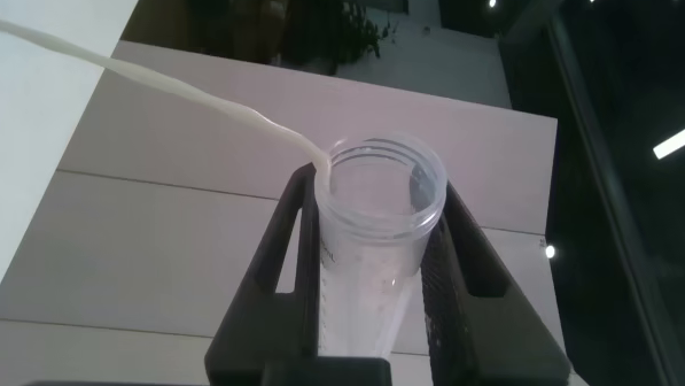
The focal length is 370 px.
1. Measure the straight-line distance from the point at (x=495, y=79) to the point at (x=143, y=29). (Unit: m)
about 3.12 metres
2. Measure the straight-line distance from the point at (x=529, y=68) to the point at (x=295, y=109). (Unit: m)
about 3.19 metres
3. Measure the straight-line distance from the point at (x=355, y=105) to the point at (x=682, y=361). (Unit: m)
about 2.05 metres
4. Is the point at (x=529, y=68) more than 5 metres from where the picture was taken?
no
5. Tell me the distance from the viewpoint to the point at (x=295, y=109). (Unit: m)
about 1.13 metres
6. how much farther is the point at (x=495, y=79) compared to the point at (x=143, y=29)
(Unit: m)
about 1.31 metres
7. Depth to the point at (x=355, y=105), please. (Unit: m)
about 1.16 metres
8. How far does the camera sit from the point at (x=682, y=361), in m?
about 1.82 metres
